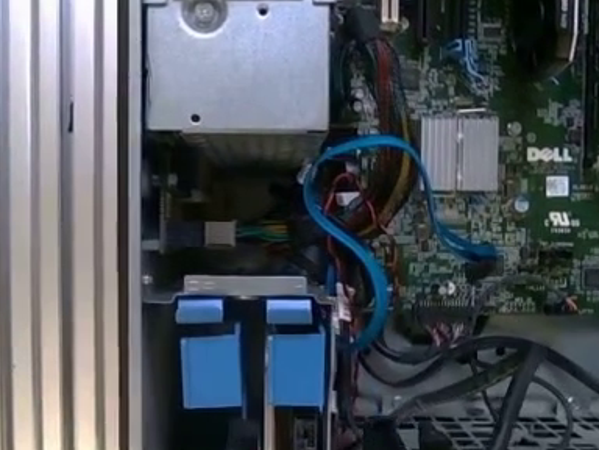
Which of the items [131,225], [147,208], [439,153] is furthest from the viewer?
[439,153]

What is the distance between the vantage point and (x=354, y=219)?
1.008ft

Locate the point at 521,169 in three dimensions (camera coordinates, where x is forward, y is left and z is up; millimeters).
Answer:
(365, -127, 31)

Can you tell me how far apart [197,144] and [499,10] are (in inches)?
8.54

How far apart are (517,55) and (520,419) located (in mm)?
209

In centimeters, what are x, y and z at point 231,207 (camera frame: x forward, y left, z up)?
(34.9, 3.9, 1.0)

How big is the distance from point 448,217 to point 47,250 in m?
0.239

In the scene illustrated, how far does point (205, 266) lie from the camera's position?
0.265 metres

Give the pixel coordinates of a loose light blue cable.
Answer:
[373, 282]

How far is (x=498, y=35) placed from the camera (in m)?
0.363

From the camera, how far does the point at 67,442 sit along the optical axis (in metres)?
0.365

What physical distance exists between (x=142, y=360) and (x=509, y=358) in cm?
24.3

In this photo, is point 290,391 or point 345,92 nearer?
point 290,391

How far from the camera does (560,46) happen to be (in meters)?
0.300

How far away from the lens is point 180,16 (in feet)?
0.693

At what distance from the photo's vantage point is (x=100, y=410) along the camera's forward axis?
0.368m

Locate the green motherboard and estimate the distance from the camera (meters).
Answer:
(542, 230), 0.366 meters

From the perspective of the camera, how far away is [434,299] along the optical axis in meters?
0.361

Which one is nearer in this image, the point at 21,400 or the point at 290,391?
the point at 290,391
